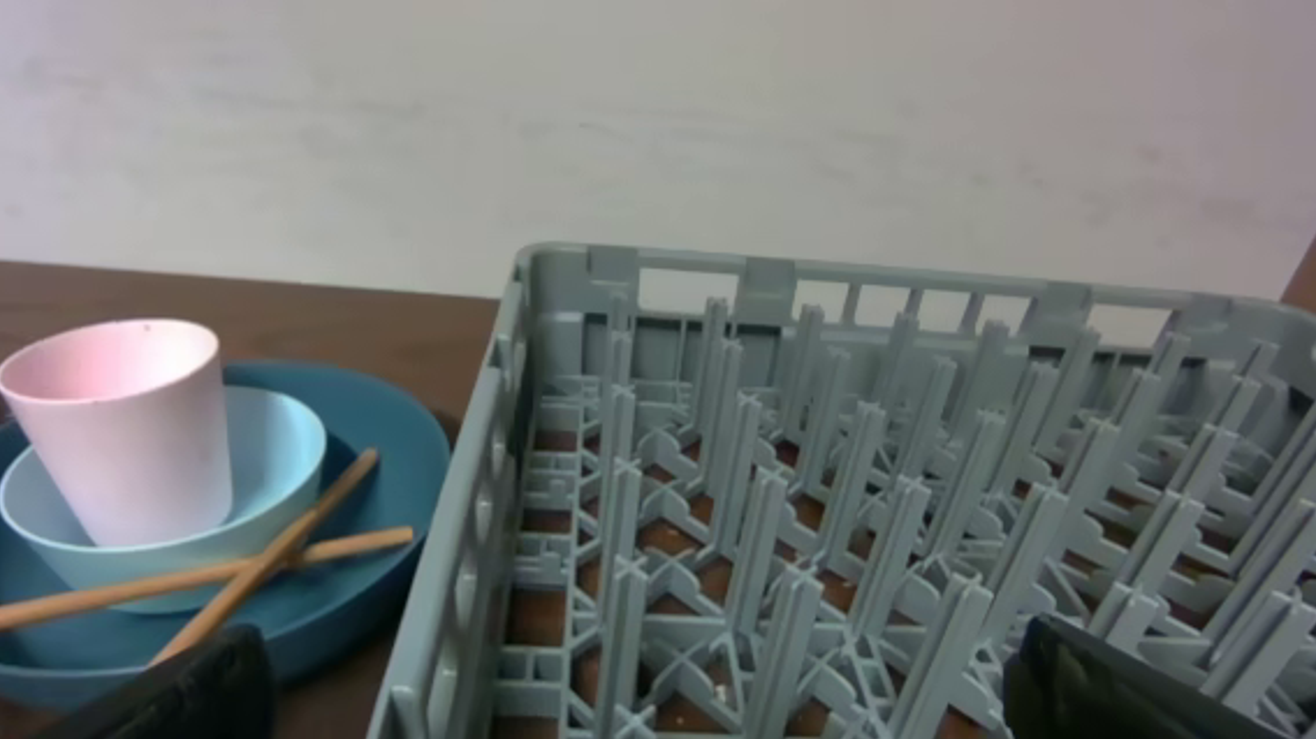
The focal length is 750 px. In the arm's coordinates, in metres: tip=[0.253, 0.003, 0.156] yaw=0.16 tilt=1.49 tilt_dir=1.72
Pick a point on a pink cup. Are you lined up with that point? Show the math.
Pink cup: at (121, 438)
Going straight down, the gripper lands: below the image
Offset right in the image ~ -0.188 m
Offset up in the image ~ 0.174 m
Image right, in the arm's axes = (cos(yaw), sin(yaw)) = (cos(0.16), sin(0.16)) = (0.987, 0.159)
Image up, in the arm's axes = (-sin(yaw), cos(yaw)) = (-0.159, 0.987)
Move = offset right * image right + offset up * image up = -0.188 * (0.987, 0.159) + 0.174 * (-0.159, 0.987) = (-0.213, 0.142) m
Goal = tip + move = (0.253, 0.003) + (-0.213, 0.142) = (0.040, 0.145) m
Distance to move = sqrt((-0.213)**2 + 0.142**2) = 0.256 m
Lined up (within 0.02 m)? 0.256 >= 0.02, so no
